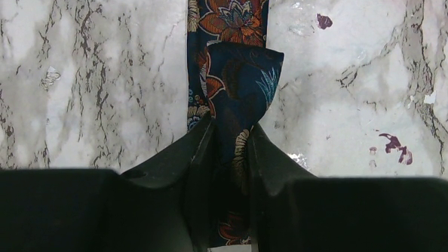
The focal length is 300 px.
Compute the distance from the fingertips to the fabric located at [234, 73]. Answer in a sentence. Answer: It's 3.6 centimeters.
